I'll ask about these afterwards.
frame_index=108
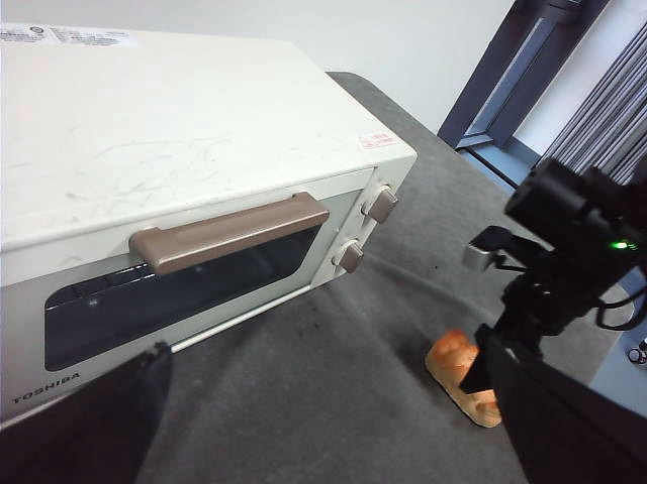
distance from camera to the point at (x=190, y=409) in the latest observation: 15.3 in.
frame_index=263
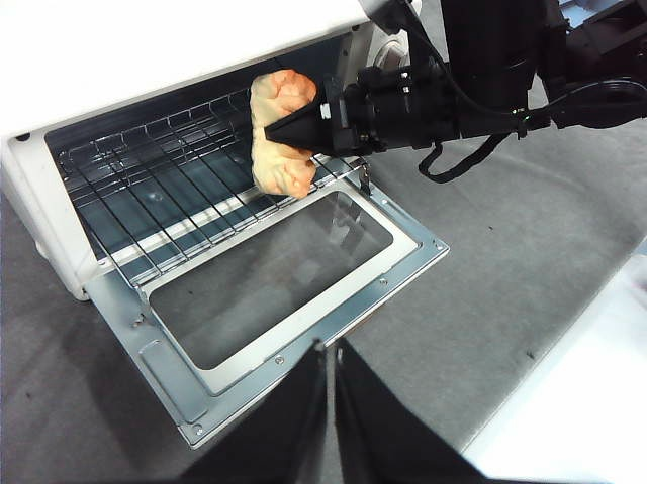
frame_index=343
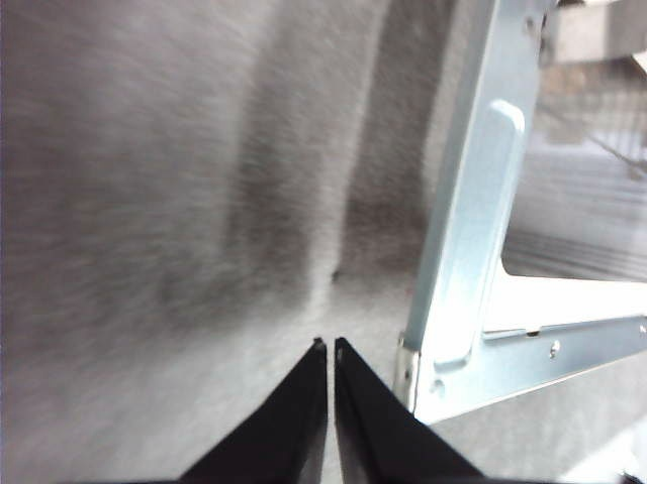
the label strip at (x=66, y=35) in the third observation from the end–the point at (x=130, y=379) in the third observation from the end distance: 13.6 in.
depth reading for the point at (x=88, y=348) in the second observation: 15.0 in.
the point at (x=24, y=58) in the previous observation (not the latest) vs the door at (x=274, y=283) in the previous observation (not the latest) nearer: The point at (x=24, y=58) in the previous observation (not the latest).
